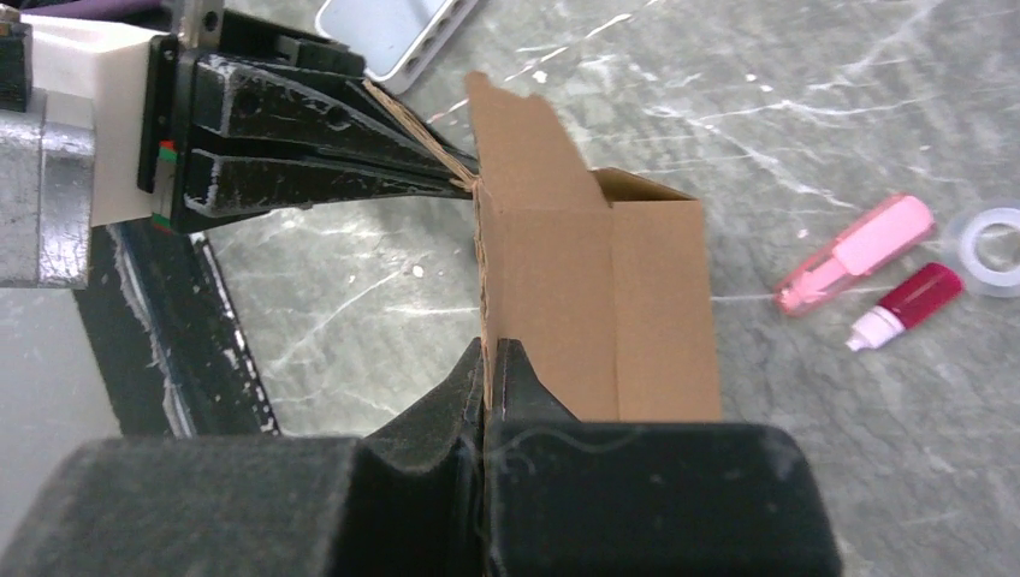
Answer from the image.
[request] Which side edge of the image is the tape roll close to, left or right?
[reply] Right
[request] Is a left pan the correct fix for the red bottle at (932, 287) being off-centre?
[reply] No
[request] Of two statements, 'the tape roll is left of the centre' and 'the tape roll is right of the centre', which is true, the first or the second?
[reply] The second
